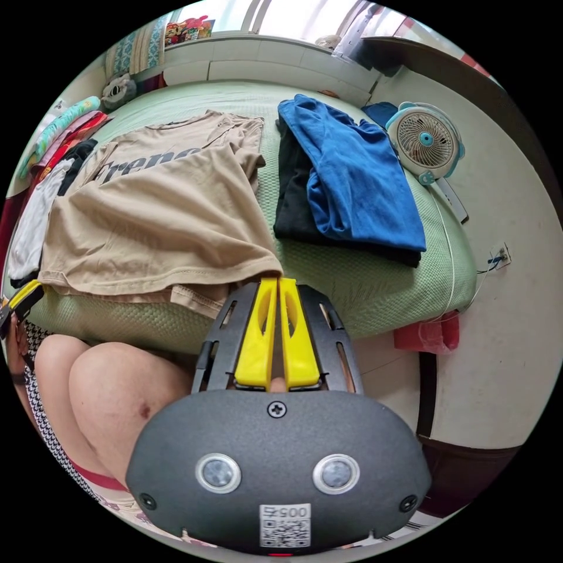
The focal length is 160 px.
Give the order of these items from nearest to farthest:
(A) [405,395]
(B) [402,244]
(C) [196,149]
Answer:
1. (B) [402,244]
2. (C) [196,149]
3. (A) [405,395]

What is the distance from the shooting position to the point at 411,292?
28.6cm

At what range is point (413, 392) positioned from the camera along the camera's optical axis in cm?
80.7

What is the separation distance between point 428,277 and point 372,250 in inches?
8.57

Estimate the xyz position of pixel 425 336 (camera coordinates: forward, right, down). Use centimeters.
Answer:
(61.6, 71.5, 26.0)

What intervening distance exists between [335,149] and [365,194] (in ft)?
0.241

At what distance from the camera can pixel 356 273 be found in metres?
0.246

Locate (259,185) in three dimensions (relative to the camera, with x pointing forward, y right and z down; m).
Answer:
(0.254, -0.042, -0.174)

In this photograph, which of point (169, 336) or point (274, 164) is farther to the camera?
point (274, 164)

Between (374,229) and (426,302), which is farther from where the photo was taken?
(426,302)

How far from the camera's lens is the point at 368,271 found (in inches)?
9.94

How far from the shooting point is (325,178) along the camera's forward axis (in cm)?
15.7

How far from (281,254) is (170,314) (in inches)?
6.81

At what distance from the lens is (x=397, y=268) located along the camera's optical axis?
0.273 meters

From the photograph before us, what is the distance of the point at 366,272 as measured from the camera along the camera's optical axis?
25.1 centimetres

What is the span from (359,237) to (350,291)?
0.313ft

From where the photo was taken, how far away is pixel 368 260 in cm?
25.4

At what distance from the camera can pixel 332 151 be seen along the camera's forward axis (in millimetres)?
166

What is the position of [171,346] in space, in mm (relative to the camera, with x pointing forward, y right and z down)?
(216, -179, 97)

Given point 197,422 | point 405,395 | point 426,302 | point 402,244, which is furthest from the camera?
point 405,395

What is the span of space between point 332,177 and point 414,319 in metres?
0.369

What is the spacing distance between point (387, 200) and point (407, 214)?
0.063 meters

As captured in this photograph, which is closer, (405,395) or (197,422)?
(197,422)
